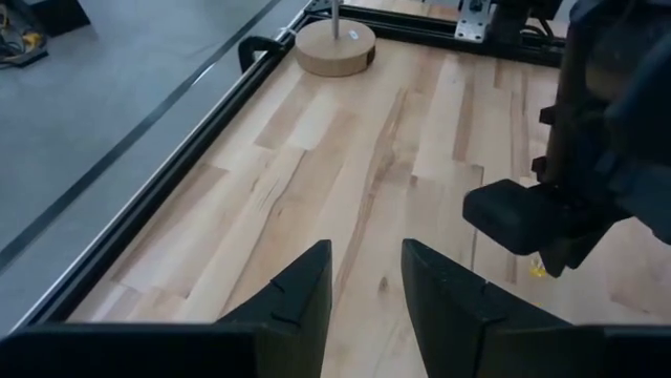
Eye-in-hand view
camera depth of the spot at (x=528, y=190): 244 millimeters
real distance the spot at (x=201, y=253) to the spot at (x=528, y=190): 317 millimeters
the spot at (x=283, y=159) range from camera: 453 millimeters
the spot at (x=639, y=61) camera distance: 156 millimeters
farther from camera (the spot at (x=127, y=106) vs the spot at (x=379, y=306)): The spot at (x=127, y=106)
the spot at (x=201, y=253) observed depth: 366 millimeters
